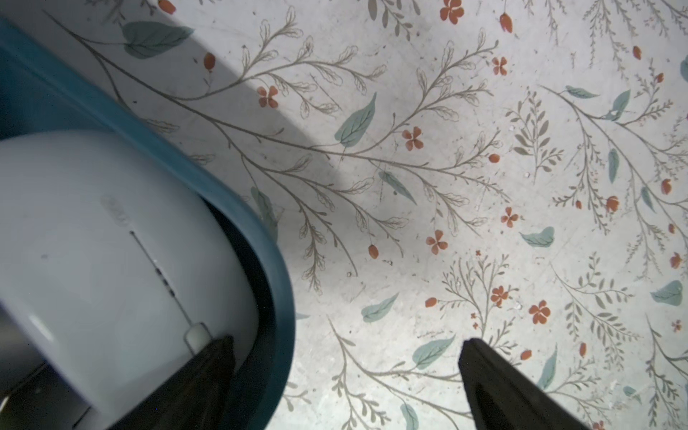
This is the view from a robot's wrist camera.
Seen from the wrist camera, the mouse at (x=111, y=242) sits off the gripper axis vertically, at 48 mm up.
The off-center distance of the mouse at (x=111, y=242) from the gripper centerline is 70 mm to the left.
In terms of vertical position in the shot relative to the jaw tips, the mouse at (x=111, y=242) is further up.
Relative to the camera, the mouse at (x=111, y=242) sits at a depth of 72 mm.
